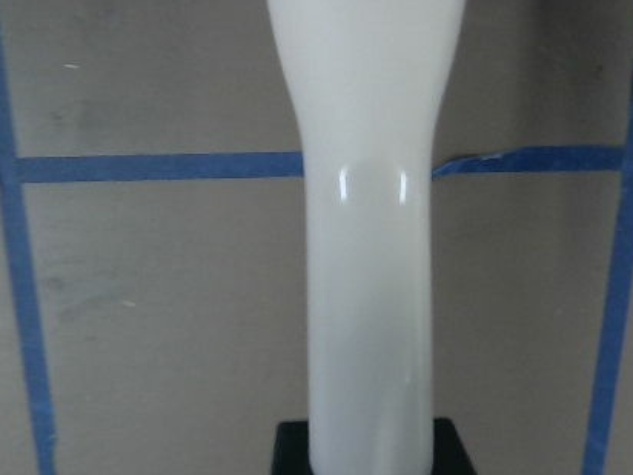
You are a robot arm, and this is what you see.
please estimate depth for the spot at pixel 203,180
Around 27.0cm
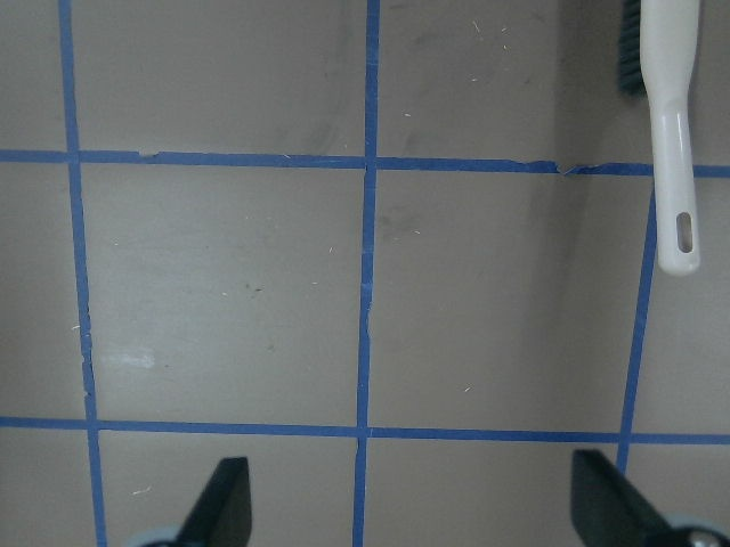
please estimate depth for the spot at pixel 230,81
Around 42.2cm
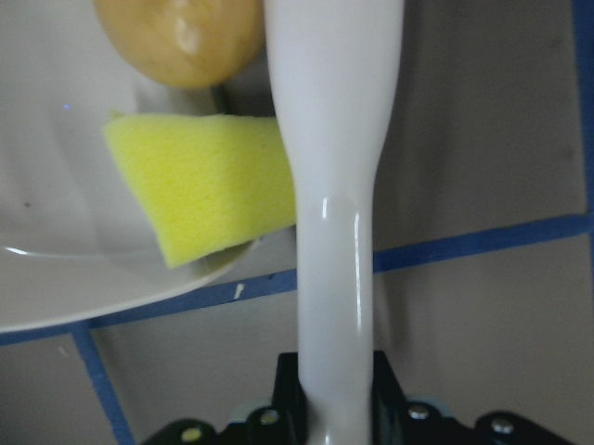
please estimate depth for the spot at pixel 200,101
Around 17.4cm
